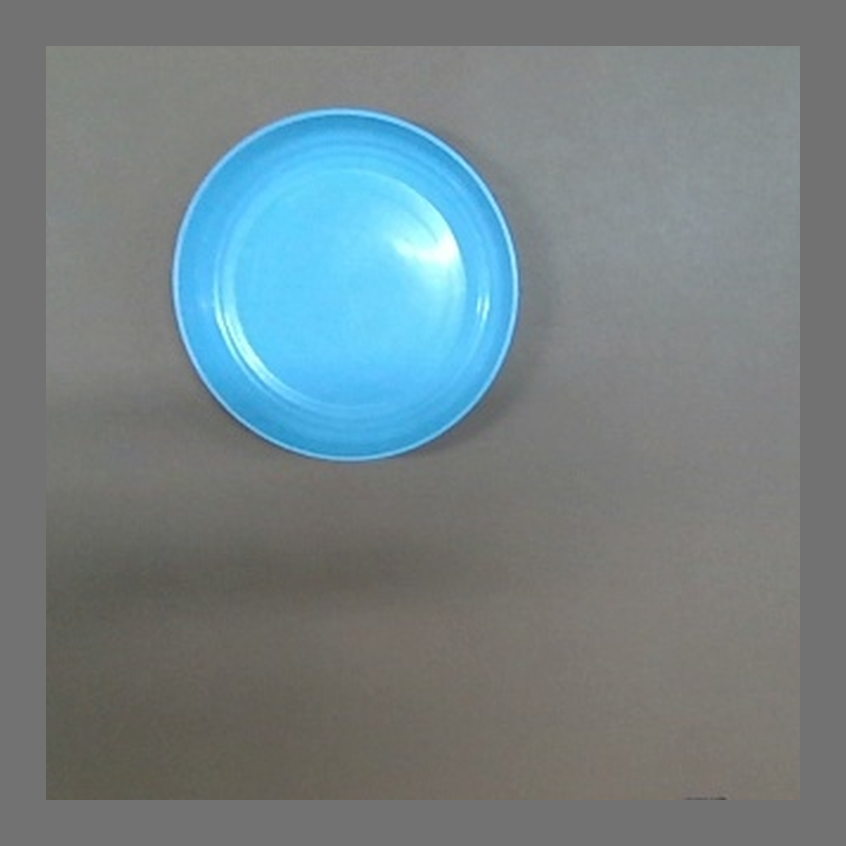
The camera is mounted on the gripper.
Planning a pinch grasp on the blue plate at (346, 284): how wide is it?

198 mm.

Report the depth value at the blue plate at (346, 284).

539 mm.

